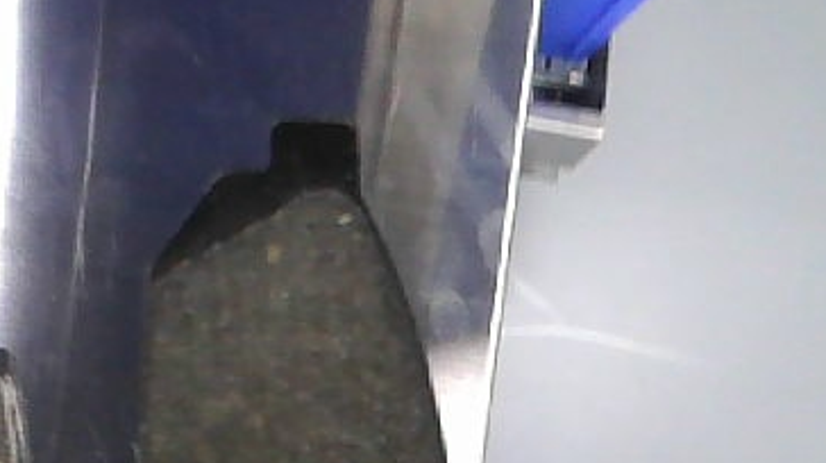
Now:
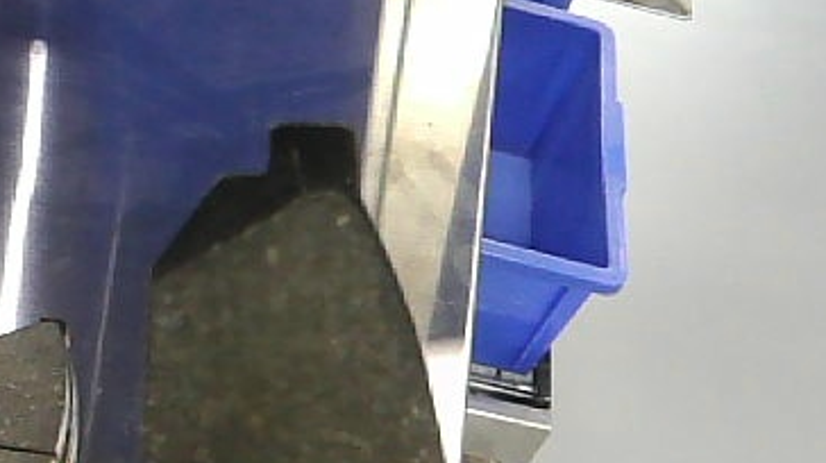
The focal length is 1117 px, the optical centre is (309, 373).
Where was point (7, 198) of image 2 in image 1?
out of view
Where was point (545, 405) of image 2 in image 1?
[599, 103]
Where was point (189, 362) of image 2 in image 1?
moved
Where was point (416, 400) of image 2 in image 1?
moved
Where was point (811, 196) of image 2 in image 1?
out of view
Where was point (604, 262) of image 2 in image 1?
out of view
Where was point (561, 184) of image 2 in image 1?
out of view
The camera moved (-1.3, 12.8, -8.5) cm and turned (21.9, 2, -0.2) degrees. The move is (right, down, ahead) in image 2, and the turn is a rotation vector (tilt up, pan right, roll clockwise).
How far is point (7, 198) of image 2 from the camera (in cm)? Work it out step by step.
Match in image 1: out of view, so can't triangulate
Depth ≈ 41.6 cm
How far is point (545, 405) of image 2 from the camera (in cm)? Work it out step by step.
Match in image 1: (599, 103)
Lens distortion: small
Corrected for the turn = (599, 103) rotated by (-21.9, -2, 0.2) degrees = (553, 538)
Shift in y = 538 - 405 = 133 px
Pixels from centre = 538 - 373 = 165 px
Depth = (focal length × move down - pixels from centre × move ahead) / shift = (1117 × 12.8 - 165 × (-8.5)) / 133 = (14297.6 - (-1402.5)) / 133 = 15700.1 / 133 = 118.0 cm
